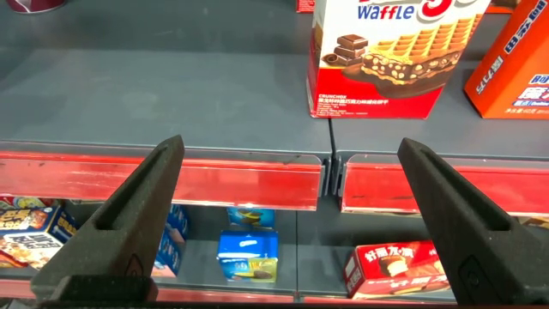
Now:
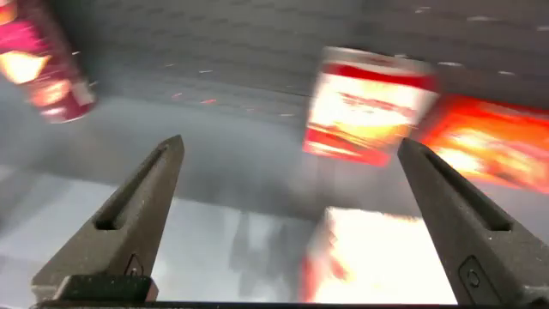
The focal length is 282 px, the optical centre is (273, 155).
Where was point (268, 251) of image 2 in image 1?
[265, 67]
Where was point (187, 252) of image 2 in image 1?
[173, 76]
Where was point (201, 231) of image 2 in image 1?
[187, 60]
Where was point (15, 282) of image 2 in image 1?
out of view
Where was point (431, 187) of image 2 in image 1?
on the gripper
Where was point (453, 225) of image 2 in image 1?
on the gripper
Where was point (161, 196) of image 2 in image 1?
on the gripper
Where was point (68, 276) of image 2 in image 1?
on the gripper
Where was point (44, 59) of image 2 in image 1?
out of view
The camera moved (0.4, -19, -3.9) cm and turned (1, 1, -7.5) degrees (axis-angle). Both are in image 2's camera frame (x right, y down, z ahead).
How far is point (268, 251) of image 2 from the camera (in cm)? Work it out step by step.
Match in image 1: (265, 67)
Lens distortion: small
Without the rotation = (265, 67) rotated by (-1, -1, 7.5) degrees = (271, 72)
Parallax in y = 72 − 251 = -179 px
Pixels from centre = 72 − 155 = -83 px
Depth = (focal length × move down − pixels from centre × move ahead) / parallax = (282 × (-19) − (-83) × (-3.9)) / (-179) = (-5358 − 323.7) / (-179) = -5681.7 / (-179) = 31.7 cm
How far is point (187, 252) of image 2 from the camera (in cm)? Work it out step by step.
Match in image 1: (173, 76)
Lens distortion: small
Without the rotation = (173, 76) rotated by (-1, -1, 7.5) degrees = (179, 68)
Parallax in y = 68 − 252 = -184 px
Pixels from centre = 68 − 155 = -87 px
Depth = (focal length × move down − pixels from centre × move ahead) / parallax = (282 × (-19) − (-87) × (-3.9)) / (-184) = (-5358 − 339.3) / (-184) = -5697.3 / (-184) = 31.0 cm
